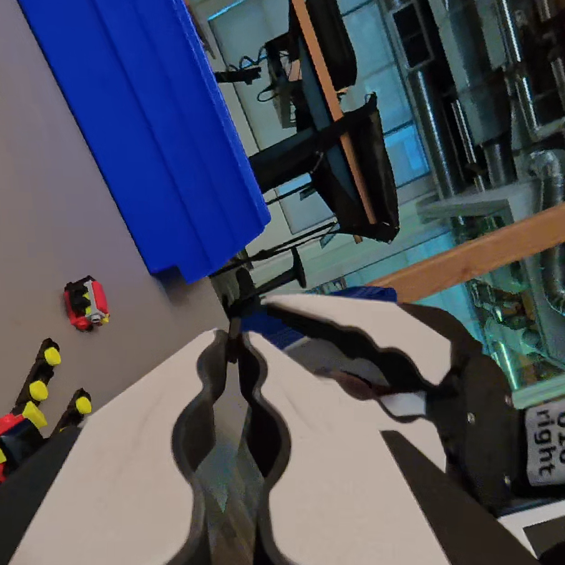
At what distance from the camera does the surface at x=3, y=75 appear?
The surface at x=3, y=75 sits about 30.8 centimeters away.
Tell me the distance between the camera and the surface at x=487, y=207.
I'd say 458.2 centimeters.
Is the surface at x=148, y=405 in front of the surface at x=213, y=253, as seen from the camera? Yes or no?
yes
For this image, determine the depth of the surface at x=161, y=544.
Approximately 6.5 centimeters.
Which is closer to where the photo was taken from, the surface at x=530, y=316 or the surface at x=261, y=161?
That's the surface at x=261, y=161.
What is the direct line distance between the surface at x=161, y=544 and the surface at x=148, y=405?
Somewhere around 3.5 centimeters.
